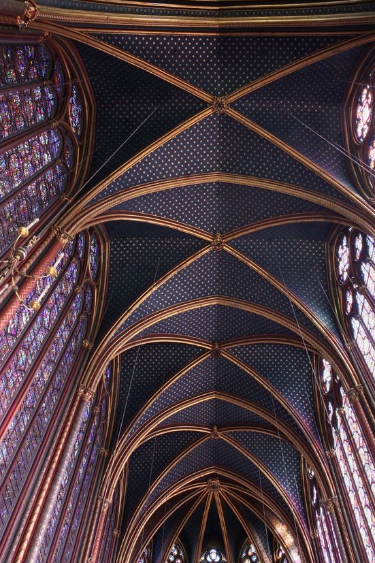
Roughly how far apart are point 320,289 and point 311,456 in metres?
5.53

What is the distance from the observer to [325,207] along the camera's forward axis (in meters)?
15.1

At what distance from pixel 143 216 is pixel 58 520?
26.7ft

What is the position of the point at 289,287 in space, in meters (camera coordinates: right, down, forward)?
(3.13, 0.19, 17.09)

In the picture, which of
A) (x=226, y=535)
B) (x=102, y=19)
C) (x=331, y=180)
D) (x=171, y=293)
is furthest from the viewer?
(x=226, y=535)

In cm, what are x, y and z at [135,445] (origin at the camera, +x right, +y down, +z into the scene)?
(-174, 547, 1886)

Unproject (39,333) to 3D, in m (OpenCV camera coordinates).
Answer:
(-3.43, 1.19, 13.08)

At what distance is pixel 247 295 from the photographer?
17961mm

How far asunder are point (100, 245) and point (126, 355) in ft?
13.9

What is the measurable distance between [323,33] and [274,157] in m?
3.63

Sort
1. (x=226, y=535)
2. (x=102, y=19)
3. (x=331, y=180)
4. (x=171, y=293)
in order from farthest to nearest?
1. (x=226, y=535)
2. (x=171, y=293)
3. (x=331, y=180)
4. (x=102, y=19)

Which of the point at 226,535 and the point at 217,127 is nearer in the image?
the point at 217,127

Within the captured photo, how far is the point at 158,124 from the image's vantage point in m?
15.2

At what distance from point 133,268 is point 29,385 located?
242 inches

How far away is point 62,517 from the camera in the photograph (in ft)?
44.7

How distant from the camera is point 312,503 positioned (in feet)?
64.4

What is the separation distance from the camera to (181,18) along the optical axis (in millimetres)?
12593

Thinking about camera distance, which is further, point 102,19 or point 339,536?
point 339,536

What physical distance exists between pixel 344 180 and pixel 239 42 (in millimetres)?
4383

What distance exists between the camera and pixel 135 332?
17.3 m

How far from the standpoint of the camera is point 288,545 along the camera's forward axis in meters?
20.9

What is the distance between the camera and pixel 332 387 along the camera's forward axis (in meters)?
17.1

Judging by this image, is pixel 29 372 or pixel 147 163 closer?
pixel 29 372
